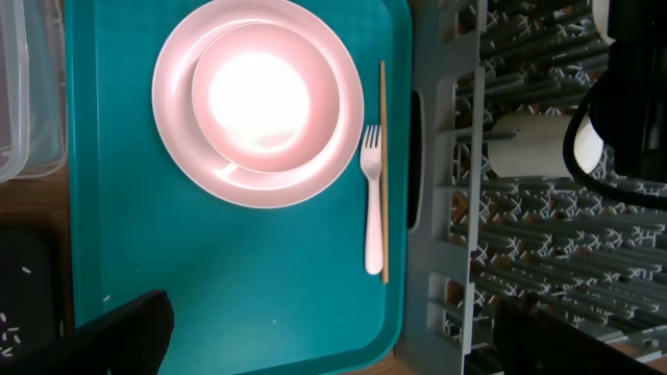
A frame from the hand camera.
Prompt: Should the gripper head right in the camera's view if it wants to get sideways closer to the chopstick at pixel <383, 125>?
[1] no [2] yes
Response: 2

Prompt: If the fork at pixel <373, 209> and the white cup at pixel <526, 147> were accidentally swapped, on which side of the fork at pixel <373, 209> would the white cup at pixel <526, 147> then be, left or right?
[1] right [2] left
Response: 2

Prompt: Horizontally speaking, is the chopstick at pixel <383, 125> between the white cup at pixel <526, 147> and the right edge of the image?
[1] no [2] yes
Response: 1

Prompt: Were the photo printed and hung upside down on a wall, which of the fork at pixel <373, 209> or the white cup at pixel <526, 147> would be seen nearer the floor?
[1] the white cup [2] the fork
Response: 1

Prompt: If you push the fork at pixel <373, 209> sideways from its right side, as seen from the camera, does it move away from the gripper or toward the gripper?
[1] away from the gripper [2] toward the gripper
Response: 2

